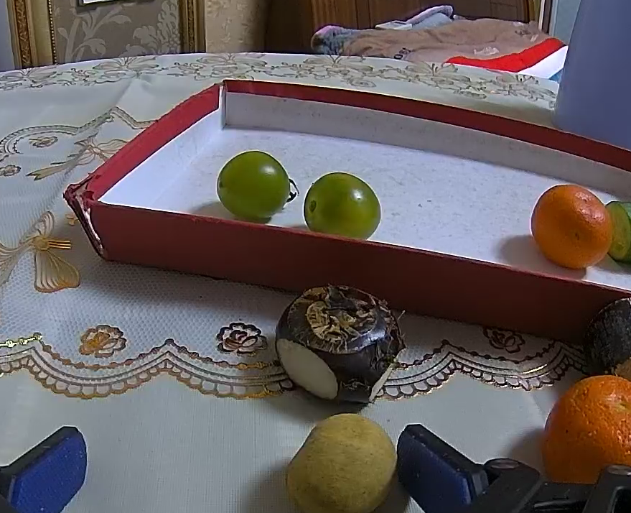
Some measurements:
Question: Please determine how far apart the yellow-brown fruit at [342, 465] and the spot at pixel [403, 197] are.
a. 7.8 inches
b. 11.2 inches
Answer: a

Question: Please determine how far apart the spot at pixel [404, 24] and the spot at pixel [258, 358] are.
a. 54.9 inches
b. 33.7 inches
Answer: a

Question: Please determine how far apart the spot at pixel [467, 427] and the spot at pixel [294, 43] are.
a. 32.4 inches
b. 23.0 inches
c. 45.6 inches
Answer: c

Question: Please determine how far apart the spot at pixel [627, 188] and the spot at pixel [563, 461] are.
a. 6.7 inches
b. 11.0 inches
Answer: b

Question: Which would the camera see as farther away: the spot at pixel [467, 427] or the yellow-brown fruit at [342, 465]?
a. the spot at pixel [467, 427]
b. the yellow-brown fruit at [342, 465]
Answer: a

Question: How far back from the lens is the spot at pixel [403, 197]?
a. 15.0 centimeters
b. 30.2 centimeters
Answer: b

